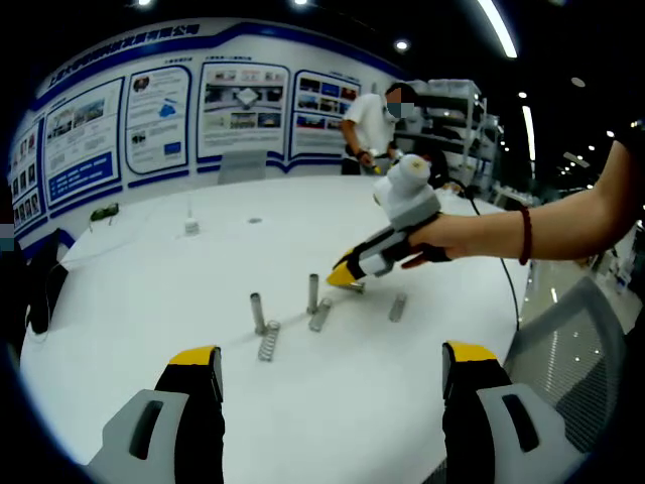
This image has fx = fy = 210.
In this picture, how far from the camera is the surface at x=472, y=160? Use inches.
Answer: about 101.6 inches
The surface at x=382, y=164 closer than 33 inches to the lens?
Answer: no
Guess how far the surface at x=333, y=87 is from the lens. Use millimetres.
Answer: about 2101 millimetres
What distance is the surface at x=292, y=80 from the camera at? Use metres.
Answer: about 1.811 metres
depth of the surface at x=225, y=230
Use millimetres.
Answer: about 486 millimetres
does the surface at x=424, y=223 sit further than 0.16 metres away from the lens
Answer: yes
